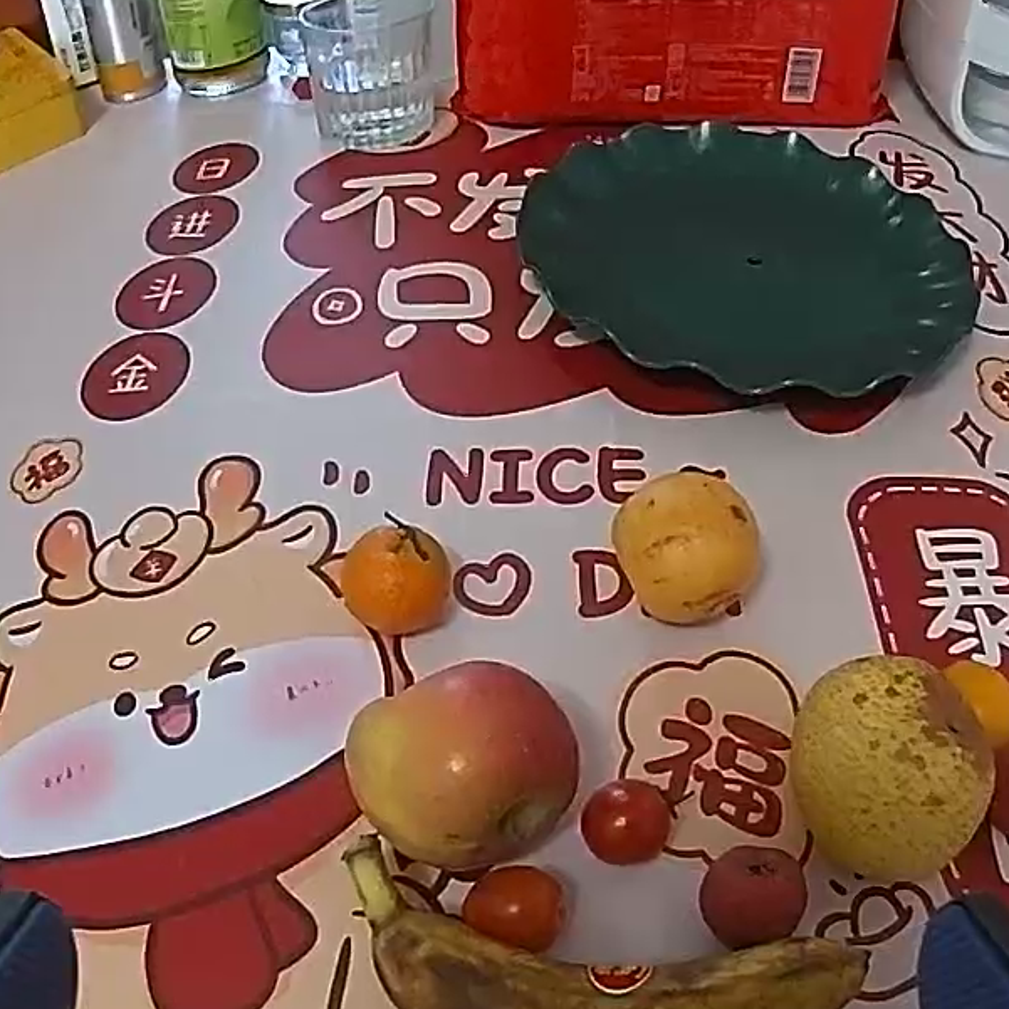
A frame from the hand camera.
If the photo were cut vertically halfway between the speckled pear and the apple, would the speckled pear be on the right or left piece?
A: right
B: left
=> A
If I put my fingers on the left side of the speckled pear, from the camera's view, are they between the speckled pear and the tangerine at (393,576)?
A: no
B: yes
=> B
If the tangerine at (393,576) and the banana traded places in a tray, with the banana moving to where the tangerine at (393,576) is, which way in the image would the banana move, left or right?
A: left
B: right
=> A
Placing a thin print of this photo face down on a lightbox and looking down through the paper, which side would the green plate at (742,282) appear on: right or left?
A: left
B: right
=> A
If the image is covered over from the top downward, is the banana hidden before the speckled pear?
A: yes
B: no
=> B
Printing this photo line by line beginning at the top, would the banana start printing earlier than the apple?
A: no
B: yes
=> A
